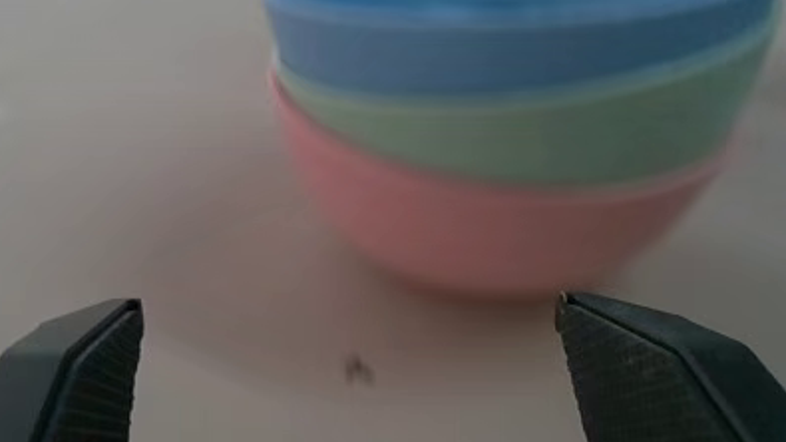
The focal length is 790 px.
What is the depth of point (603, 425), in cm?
9.0
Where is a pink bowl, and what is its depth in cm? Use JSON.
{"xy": [490, 214], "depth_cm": 20.2}
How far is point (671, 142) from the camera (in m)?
0.192
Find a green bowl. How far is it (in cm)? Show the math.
Position in the image: (520, 112)
Edges: (332, 131), (747, 95)
Apparent size = √((747 − 332)² + (131 − 95)²) = 417 px
Physical size ≈ 10.6 cm
Distance = focal length × physical size ÷ apparent size = 790 × 10.6 ÷ 417 = 20.1 cm
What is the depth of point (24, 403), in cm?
7.1
